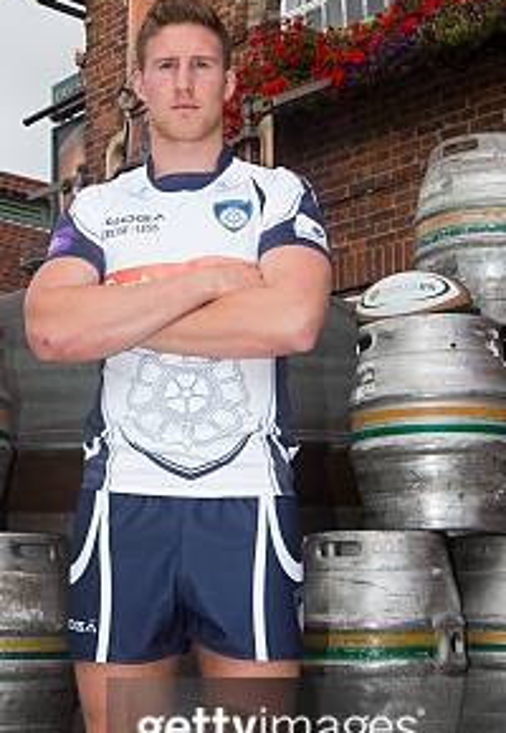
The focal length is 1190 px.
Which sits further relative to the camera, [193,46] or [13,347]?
[13,347]

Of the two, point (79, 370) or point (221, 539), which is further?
point (79, 370)

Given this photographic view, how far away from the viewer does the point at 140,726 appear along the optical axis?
241 cm

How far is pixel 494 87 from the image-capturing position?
884cm

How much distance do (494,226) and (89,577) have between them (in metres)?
2.54

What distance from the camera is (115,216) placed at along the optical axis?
2665mm

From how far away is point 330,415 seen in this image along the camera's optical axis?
4.97 meters

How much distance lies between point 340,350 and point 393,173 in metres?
4.37

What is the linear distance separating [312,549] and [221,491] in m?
1.10

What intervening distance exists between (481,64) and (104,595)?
23.7 feet

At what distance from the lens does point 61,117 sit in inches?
655

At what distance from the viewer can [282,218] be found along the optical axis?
2.59 metres

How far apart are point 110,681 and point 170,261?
2.98ft

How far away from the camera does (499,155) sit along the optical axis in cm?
455

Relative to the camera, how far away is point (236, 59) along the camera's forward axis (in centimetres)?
1039

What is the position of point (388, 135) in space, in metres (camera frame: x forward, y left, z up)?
(9.41, -1.03, 1.75)

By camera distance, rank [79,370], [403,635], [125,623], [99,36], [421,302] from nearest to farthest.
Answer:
[125,623] → [403,635] → [421,302] → [79,370] → [99,36]

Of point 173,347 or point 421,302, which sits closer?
point 173,347

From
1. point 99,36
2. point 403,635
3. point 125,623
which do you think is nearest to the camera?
point 125,623

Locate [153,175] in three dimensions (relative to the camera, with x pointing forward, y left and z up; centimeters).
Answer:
(272, 22, 42)

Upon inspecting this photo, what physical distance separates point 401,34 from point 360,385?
5545 millimetres

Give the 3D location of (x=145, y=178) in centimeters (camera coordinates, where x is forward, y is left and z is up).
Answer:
(272, 24, 42)

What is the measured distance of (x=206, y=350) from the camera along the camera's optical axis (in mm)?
2424
